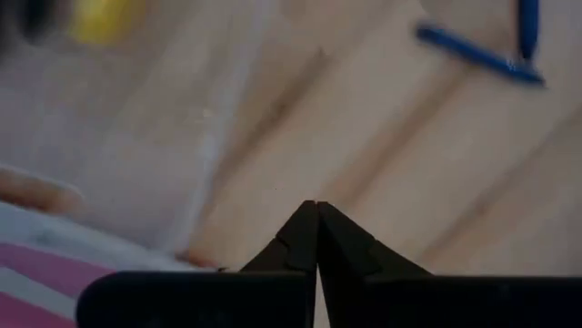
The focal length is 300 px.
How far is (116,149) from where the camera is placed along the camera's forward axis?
0.16 meters

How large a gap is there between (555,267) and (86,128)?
1.162 feet

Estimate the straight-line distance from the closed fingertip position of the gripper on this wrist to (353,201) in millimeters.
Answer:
88

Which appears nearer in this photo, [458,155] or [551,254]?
[458,155]

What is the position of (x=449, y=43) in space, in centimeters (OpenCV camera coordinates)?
(8.5, -6.7, 15.9)

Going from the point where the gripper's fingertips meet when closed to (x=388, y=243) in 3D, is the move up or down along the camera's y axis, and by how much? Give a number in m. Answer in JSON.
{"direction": "down", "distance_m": 0.036}

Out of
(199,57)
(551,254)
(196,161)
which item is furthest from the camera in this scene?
(551,254)

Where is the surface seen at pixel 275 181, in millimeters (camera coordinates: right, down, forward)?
(-10, 9, 180)

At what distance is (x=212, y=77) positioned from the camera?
153mm

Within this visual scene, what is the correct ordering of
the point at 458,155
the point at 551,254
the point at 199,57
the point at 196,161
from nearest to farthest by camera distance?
1. the point at 199,57
2. the point at 196,161
3. the point at 458,155
4. the point at 551,254

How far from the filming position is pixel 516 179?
0.20m

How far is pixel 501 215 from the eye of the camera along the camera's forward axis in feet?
0.70

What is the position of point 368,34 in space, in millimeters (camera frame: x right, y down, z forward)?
(40, -70, 155)

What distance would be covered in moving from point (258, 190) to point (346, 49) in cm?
9.4

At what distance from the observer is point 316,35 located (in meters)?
0.15

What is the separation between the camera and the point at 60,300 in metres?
0.13

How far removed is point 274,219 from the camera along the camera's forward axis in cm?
18.9

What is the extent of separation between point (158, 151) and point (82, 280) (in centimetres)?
7.4

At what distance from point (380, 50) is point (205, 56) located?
0.09 m

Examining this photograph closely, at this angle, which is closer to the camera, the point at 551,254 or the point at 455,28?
the point at 455,28

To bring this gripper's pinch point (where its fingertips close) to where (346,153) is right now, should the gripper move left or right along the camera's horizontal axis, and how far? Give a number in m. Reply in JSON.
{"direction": "right", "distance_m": 0.023}

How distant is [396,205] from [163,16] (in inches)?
6.86

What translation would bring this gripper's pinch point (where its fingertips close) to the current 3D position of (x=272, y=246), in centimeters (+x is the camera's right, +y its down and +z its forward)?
(-1.5, 0.0, -3.9)

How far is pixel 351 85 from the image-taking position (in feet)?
0.54

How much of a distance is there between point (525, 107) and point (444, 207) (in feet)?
0.26

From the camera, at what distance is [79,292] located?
0.14 m
